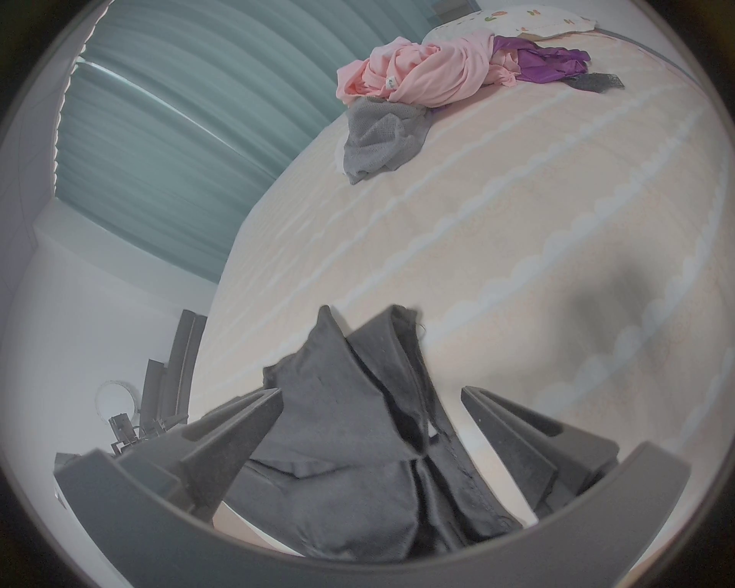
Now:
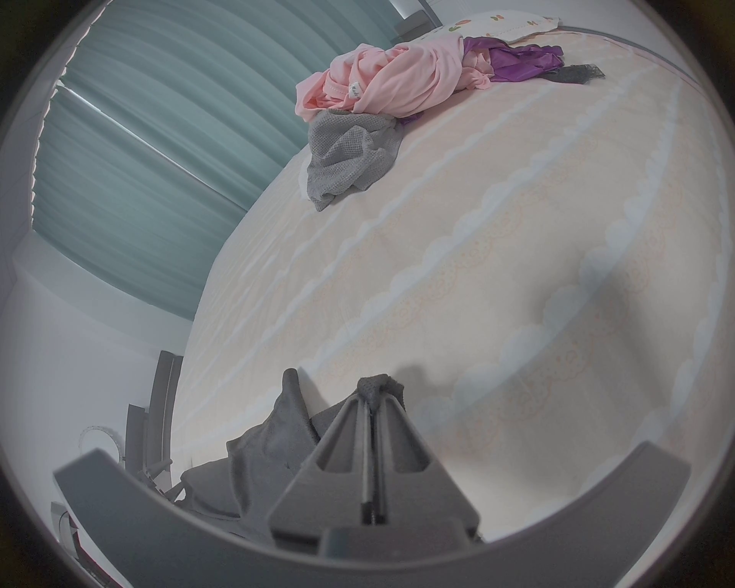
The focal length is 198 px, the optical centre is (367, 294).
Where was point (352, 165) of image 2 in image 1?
[385, 149]
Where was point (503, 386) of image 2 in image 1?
[478, 316]
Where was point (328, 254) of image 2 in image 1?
[360, 221]
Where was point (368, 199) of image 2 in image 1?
[397, 178]
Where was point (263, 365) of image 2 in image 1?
[298, 308]
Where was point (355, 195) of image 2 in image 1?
[385, 174]
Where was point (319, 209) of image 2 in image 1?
[353, 183]
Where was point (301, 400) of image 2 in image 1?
[336, 325]
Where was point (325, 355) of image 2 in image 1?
[353, 296]
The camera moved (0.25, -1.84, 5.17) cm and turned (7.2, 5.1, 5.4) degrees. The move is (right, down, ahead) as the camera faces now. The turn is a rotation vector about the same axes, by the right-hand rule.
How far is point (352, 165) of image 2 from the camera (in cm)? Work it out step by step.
Match in image 1: (385, 149)
Lens distortion: too large to triangulate
Depth ≈ 21.2 cm
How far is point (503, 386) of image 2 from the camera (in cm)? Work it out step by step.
Match in image 1: (478, 316)
Lens distortion: too large to triangulate
Depth ≈ 7.6 cm
